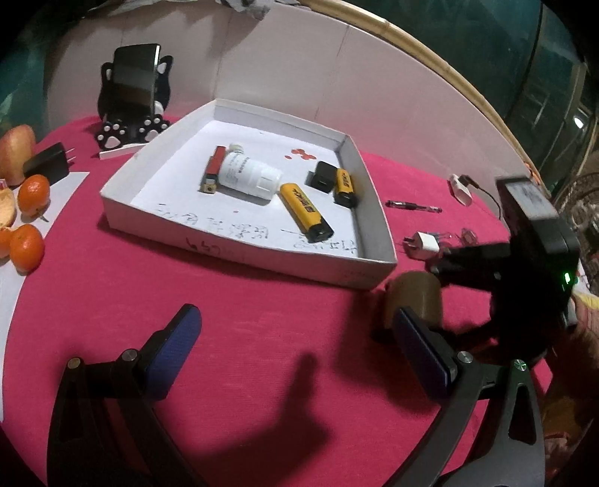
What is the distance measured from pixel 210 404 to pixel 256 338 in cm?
5.5

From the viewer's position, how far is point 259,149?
1.043 ft

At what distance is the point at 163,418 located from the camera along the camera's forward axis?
87mm

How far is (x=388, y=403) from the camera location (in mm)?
132

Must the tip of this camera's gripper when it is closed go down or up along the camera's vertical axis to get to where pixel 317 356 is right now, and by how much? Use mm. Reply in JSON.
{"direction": "down", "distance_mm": 42}

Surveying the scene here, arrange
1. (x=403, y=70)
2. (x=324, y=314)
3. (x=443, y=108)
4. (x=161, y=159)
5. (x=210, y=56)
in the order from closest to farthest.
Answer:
(x=324, y=314) < (x=161, y=159) < (x=210, y=56) < (x=403, y=70) < (x=443, y=108)

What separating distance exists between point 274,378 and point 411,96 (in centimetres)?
53.8

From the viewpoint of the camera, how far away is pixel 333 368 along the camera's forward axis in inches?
5.66

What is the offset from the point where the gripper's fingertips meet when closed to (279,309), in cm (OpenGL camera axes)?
(-1.2, -1.2, -3.3)

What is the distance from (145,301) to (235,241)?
7.8 cm

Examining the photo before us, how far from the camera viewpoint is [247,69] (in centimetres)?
30.3

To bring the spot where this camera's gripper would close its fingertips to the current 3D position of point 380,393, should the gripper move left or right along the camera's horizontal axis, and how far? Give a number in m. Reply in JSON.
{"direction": "right", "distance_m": 0.062}

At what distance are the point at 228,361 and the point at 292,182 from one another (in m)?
0.218

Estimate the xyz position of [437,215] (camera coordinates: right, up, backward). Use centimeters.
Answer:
(25.8, 5.3, -36.2)

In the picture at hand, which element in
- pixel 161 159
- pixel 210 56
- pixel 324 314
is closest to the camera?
pixel 324 314

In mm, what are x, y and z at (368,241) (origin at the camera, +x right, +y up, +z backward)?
(74, 3, -230)

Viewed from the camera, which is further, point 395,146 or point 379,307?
point 395,146

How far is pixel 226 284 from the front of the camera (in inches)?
6.43

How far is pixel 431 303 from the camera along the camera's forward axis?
0.496 ft

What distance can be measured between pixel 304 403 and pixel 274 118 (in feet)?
1.329

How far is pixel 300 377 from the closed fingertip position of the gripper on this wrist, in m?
0.052

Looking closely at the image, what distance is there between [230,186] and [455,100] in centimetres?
56.3

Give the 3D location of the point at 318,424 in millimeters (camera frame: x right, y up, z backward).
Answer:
(14, -113, -113)

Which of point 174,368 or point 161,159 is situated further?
point 161,159

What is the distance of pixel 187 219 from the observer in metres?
0.190

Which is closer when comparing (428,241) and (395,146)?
(428,241)

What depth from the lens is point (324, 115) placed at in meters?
0.395
